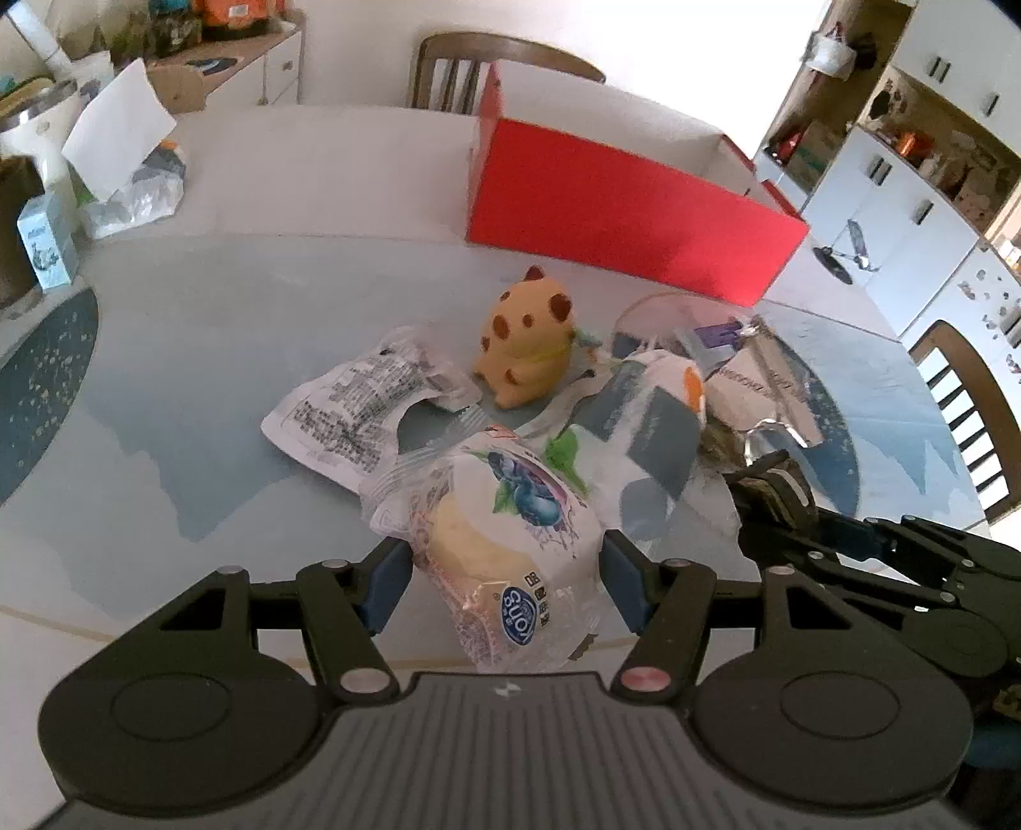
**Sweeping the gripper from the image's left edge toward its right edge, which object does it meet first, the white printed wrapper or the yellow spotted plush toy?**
the white printed wrapper

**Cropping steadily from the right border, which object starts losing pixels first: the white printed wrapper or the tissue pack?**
the white printed wrapper

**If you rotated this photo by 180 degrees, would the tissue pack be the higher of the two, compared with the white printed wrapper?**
no

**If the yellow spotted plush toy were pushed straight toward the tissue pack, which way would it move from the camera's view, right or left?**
left

